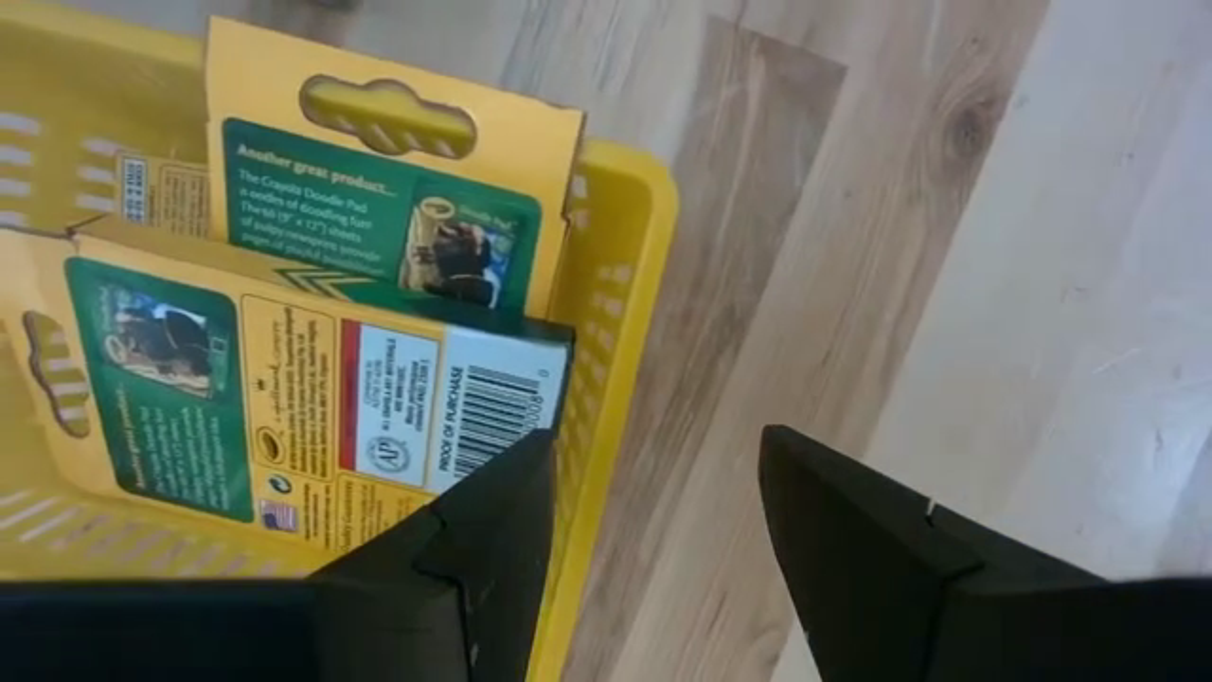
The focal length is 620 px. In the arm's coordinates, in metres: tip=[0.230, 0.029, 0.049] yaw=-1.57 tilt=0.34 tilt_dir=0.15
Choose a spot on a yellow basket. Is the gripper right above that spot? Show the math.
Yellow basket: at (99, 76)
Going straight down, the gripper lands at: (659, 412)
Error right in the image ≈ -0.114 m
Error up in the image ≈ 0.073 m
Image right, in the arm's axes = (cos(yaw), sin(yaw)) = (cos(-1.57), sin(-1.57)) = (0.001, -1.000)
Image up, in the arm's axes = (-sin(yaw), cos(yaw)) = (1.000, 0.001)
Move = error right × image right + error up × image up = -0.114 × (0.001, -1.000) + 0.073 × (1.000, 0.001) = (0.073, 0.114) m
Target = tip + move = (0.230, 0.029) + (0.073, 0.114) = (0.303, 0.143) m
Distance to move = √(0.073² + 0.114²) = 0.135 m
Lined up (within 0.02 m)? 0.135 ≥ 0.02, so no
